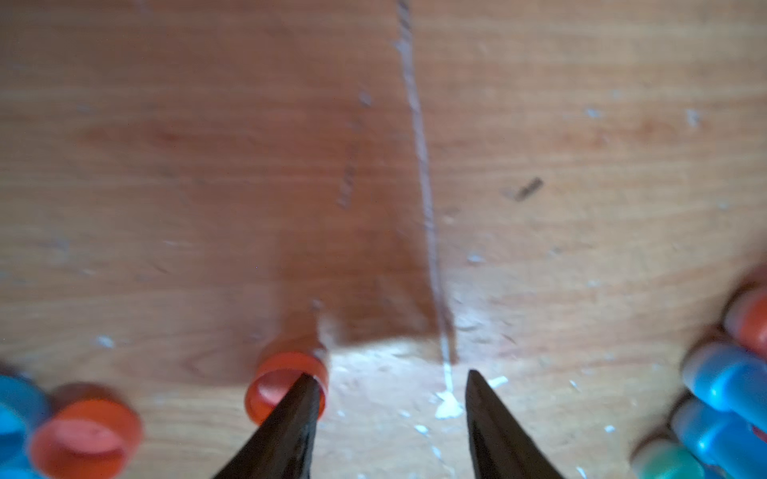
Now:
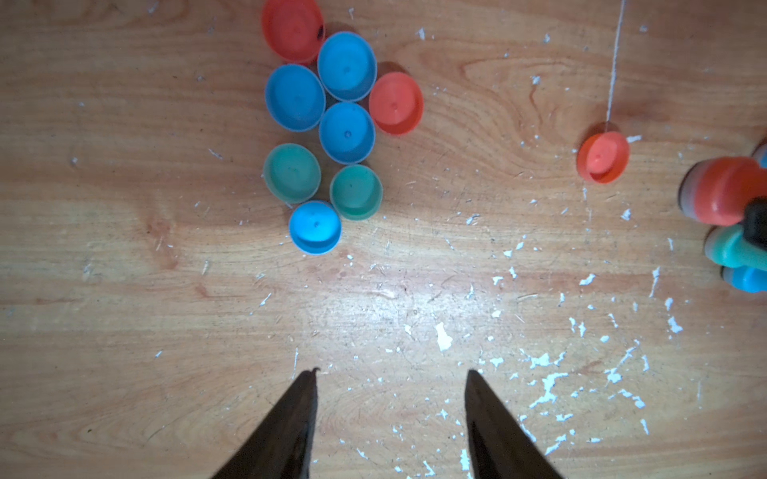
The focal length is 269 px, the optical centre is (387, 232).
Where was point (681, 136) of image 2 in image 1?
[570, 362]
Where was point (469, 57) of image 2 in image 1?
[194, 352]
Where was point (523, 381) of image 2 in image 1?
out of view
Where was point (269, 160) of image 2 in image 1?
out of view
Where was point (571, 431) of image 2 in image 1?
out of view
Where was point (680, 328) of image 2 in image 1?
out of view
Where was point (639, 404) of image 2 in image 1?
out of view
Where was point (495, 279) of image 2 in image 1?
out of view
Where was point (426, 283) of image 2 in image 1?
out of view
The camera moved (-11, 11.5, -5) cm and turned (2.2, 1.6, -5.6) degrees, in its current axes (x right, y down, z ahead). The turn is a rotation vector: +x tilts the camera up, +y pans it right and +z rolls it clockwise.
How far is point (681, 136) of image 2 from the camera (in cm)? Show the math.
Same point in image 1: (570, 362)
Lens distortion: small
With the camera's turn undone = (570, 362) rotated by (-2.2, -1.6, 5.6) degrees = (549, 390)
Disparity in y = 390 − 136 = 254 px
Pixels from centre = 390 − 232 = 158 px
Depth = (focal length × move down − pixels from centre × move ahead) / disparity = (269 × 11.5 − 158 × (-5)) / 254 = (3093.5 − (-790)) / 254 = 3883.5 / 254 = 15.3 cm
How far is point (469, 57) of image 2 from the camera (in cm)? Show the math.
Same point in image 1: (194, 352)
Lens distortion: small, but non-square pixels can throw off triangulation
Estimated depth ≈ 13.5 cm
